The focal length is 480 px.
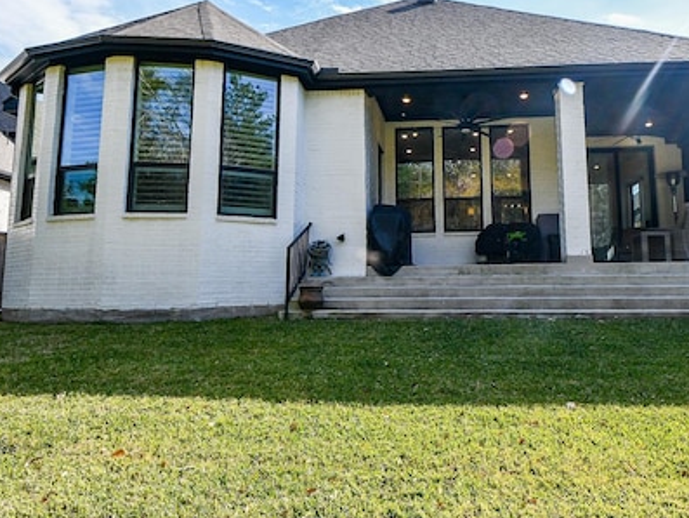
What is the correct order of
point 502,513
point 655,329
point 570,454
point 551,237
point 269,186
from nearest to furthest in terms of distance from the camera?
point 502,513 < point 570,454 < point 655,329 < point 269,186 < point 551,237

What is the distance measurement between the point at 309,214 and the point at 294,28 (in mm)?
4486

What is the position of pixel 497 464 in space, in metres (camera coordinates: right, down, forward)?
(0.80, 1.05, 2.42)

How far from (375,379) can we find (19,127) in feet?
25.2

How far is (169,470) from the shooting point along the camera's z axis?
2.63 meters

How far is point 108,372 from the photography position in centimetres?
456

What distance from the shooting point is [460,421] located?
9.87 ft

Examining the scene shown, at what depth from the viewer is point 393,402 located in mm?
3444

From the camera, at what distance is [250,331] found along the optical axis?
6008mm

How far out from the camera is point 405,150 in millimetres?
9841

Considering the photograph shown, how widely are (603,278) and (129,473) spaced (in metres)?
6.05

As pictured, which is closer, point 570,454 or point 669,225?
point 570,454

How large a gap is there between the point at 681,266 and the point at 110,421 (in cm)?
700

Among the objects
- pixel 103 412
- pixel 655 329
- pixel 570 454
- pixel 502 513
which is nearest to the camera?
pixel 502 513

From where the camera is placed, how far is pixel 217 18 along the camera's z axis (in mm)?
7945

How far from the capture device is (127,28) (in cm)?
741

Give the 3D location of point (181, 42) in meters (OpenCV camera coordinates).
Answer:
(-2.21, -3.03, 6.91)

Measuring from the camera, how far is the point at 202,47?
22.8ft

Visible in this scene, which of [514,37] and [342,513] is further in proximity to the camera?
[514,37]

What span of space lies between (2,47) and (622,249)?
18756mm

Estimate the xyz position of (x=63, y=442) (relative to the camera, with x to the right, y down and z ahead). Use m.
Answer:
(-1.55, 1.02, 3.05)

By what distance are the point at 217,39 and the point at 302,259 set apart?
339 cm

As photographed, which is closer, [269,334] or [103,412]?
[103,412]
